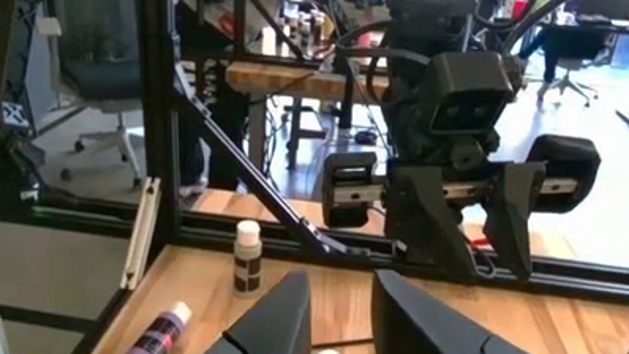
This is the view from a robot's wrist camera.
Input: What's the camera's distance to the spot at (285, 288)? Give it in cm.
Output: 9.3cm
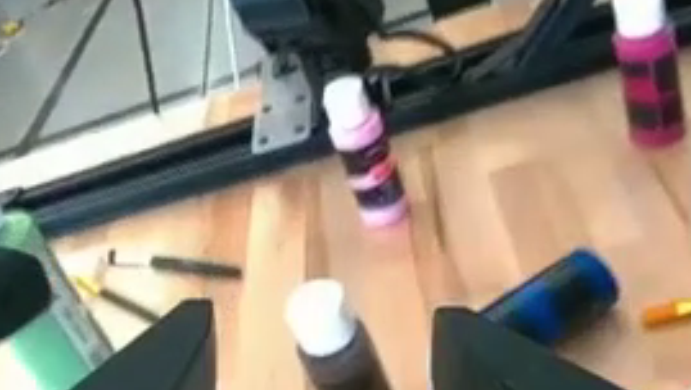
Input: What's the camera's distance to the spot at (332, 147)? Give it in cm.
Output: 65.6cm
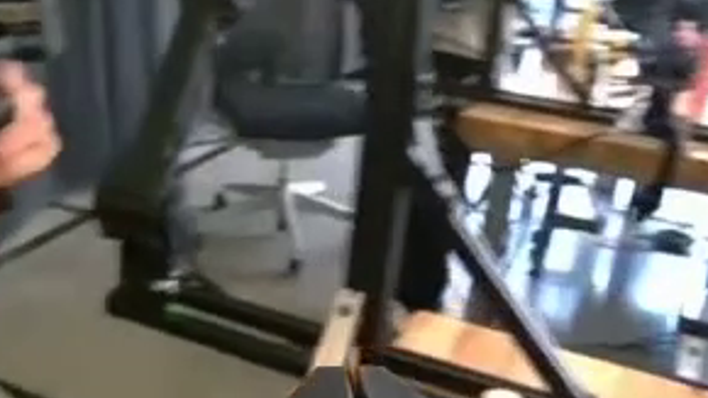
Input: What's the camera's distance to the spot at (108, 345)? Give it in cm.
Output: 216.9cm
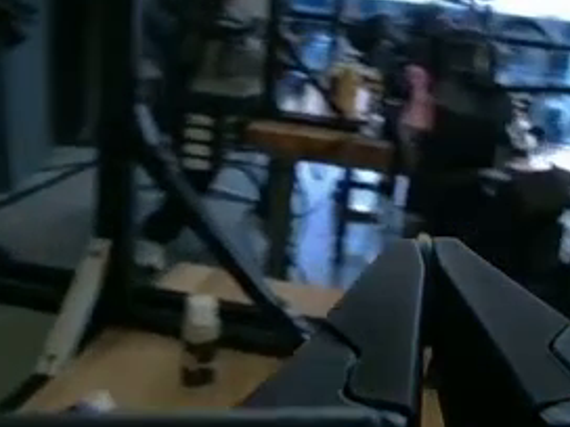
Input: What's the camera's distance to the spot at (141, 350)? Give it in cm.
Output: 79.4cm
